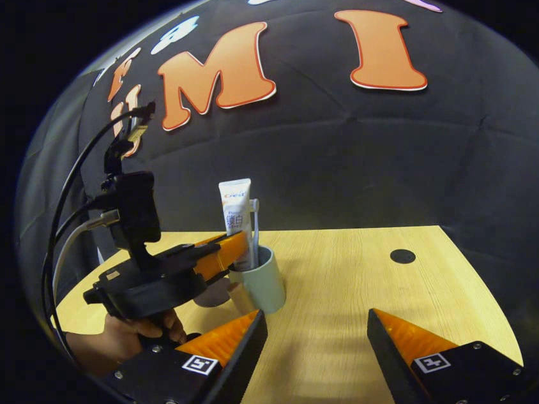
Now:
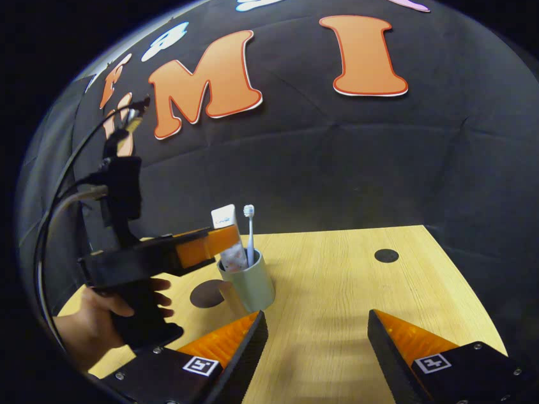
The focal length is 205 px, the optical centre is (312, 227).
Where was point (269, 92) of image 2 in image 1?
[284, 82]
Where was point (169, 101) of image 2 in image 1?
[178, 92]
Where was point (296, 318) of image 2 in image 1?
[306, 321]
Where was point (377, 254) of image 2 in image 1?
[392, 254]
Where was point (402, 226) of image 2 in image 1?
[417, 226]
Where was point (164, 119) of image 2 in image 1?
[173, 109]
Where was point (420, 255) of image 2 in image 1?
[437, 256]
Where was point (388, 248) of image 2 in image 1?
[404, 248]
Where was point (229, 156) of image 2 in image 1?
[240, 148]
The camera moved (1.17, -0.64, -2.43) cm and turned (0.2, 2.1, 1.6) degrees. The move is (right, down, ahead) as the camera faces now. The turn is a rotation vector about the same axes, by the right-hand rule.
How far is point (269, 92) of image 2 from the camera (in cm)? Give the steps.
Same point in image 1: (284, 82)
Lens distortion: too large to triangulate
Depth by eye ≈ 34.6 cm
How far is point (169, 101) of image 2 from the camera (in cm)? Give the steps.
Same point in image 1: (178, 92)
Lens distortion: too large to triangulate
Depth by eye ≈ 34.8 cm
